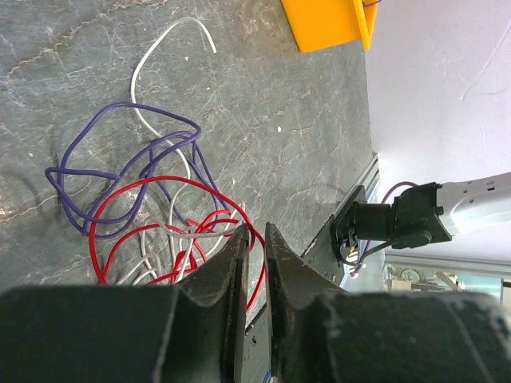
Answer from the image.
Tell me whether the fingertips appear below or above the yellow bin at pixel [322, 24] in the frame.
below
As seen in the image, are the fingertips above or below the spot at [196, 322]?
above
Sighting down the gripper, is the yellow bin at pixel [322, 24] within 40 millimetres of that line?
no
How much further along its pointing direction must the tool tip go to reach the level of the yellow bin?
270 millimetres
